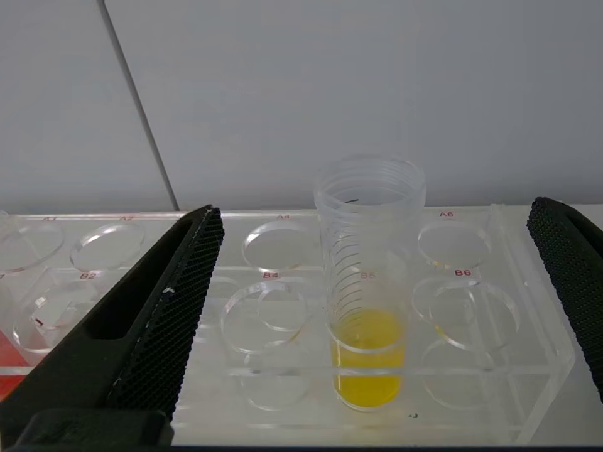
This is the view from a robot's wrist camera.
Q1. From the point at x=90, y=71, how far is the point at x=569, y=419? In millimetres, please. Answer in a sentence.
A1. Going straight from the point at x=90, y=71 to the point at x=569, y=419 covers 329 mm.

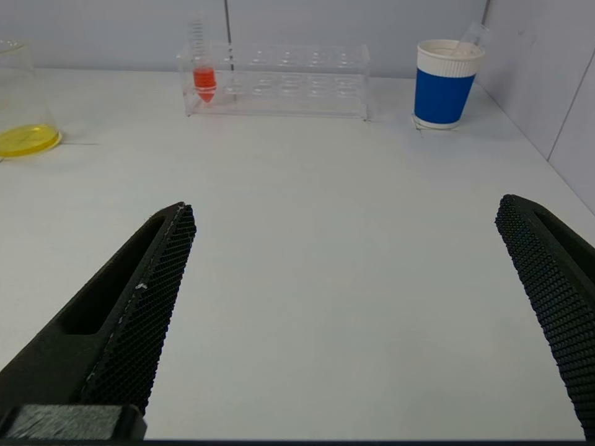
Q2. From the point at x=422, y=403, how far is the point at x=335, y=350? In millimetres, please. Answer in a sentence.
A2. Going straight from the point at x=422, y=403 to the point at x=335, y=350 covers 59 mm.

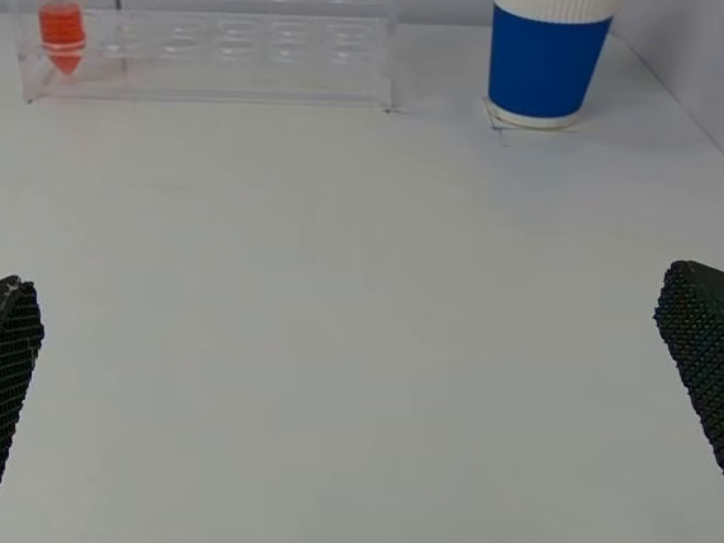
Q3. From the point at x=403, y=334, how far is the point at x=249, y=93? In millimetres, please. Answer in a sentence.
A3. Going straight from the point at x=403, y=334 to the point at x=249, y=93 covers 258 mm.

